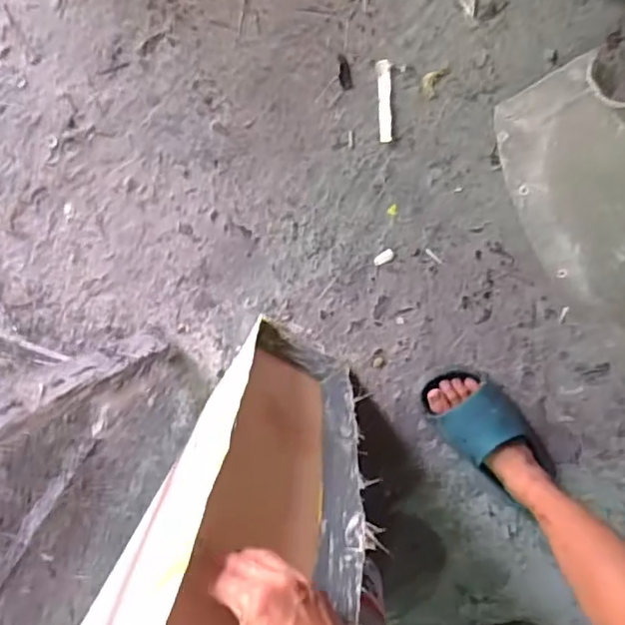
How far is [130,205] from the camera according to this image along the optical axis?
890mm

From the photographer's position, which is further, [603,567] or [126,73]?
[126,73]

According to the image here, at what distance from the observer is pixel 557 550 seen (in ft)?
2.295

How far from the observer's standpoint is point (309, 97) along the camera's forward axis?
2.747ft

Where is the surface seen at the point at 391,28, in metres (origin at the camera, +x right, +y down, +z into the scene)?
(0.110, -0.392, 0.809)

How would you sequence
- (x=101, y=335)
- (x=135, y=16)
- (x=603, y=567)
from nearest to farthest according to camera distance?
(x=603, y=567), (x=135, y=16), (x=101, y=335)

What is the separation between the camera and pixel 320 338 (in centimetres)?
91.4

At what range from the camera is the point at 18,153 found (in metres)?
0.889

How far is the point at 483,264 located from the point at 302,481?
44.3 cm

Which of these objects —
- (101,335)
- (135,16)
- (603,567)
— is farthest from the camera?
(101,335)

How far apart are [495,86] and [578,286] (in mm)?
300

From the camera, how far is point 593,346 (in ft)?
2.841

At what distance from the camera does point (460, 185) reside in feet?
2.805

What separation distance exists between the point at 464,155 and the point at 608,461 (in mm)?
539

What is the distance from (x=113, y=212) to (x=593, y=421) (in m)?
0.811

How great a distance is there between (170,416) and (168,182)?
0.372 m

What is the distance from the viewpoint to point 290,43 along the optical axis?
2.705 ft

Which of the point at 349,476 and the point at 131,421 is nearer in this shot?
the point at 349,476

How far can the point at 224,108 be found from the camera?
85.2 centimetres

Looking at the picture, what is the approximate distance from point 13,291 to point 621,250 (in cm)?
85.8

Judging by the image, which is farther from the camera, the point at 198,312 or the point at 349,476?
the point at 198,312

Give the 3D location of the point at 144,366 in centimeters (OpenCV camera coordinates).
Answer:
(-23.0, 7.4, 80.1)

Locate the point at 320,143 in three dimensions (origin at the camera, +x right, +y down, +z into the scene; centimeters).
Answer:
(1.2, -24.6, 85.3)
